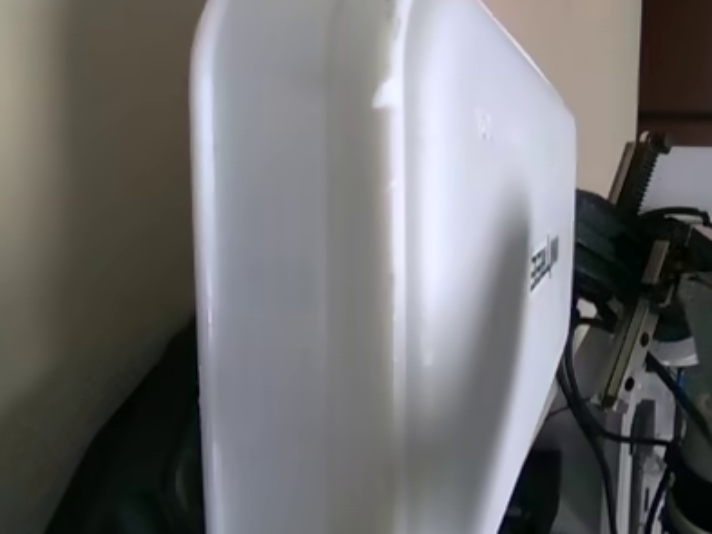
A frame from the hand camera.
Prompt: Length of the straight line joining the spot at (x=707, y=6) and the spot at (x=80, y=437)?
(a) 2.11m (b) 4.56m
Response: a

Prompt: Length of the straight line joining the spot at (x=575, y=85) and the spot at (x=345, y=267)?
(a) 0.18m (b) 0.38m
Response: b

Prompt: Length of the straight line joining the spot at (x=658, y=350) and the spot at (x=44, y=22)?
(a) 0.60m (b) 0.29m
Response: b

Prompt: What's the z-distance of the spot at (x=44, y=22) from the camera?
(a) 0.51m (b) 0.17m (c) 0.29m (d) 0.10m
Response: d

